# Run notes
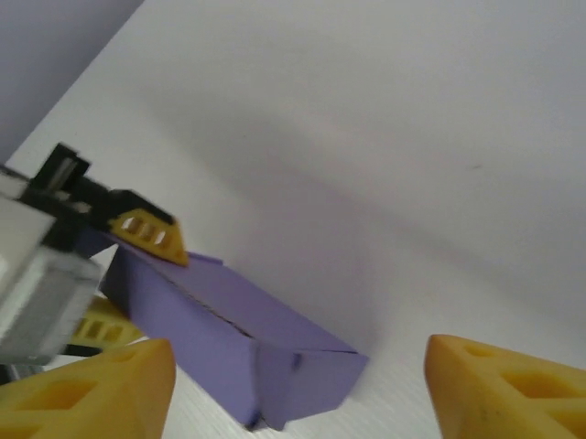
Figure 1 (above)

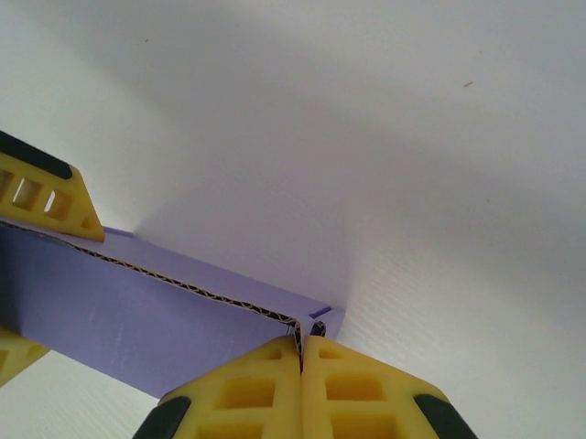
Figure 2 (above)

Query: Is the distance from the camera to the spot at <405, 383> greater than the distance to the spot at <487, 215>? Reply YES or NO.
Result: NO
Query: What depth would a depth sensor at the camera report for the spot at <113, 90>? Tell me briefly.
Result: 0.267m from the camera.
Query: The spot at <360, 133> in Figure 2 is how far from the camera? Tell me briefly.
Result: About 0.222m from the camera.
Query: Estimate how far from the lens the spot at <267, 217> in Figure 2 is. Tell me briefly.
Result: About 0.227m from the camera.
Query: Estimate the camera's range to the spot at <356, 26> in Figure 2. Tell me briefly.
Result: Looks like 0.233m.
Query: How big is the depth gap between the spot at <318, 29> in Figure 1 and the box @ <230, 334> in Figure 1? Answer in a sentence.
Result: It's 0.246m farther away.
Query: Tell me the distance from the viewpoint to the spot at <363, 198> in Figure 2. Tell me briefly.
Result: 0.216m, roughly.
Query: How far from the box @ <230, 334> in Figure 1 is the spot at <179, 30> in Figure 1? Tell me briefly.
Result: approx 0.503m
